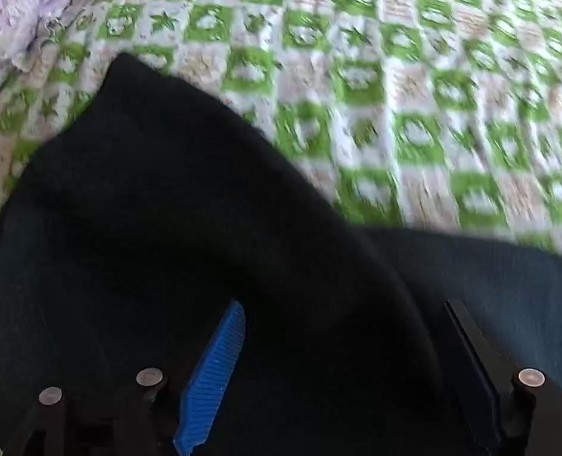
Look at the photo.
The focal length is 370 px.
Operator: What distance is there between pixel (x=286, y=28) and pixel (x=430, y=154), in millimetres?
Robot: 160mm
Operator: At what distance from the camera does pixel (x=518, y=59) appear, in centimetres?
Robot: 27.4cm
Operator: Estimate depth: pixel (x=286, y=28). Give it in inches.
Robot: 10.9in
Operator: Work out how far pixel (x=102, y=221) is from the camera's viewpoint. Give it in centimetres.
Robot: 19.3cm
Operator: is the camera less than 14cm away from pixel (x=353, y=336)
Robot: No
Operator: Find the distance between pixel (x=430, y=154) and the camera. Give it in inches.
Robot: 9.6in
